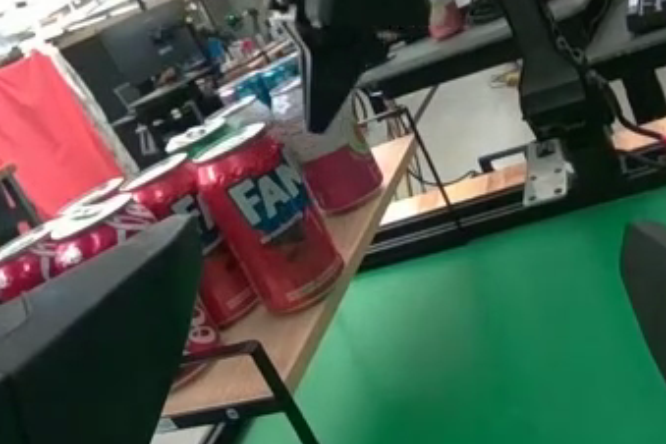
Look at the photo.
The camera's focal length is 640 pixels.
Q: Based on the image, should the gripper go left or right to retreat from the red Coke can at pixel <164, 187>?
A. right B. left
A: A. right
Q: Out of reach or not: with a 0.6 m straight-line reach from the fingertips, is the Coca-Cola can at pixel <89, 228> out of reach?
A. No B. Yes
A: A. No
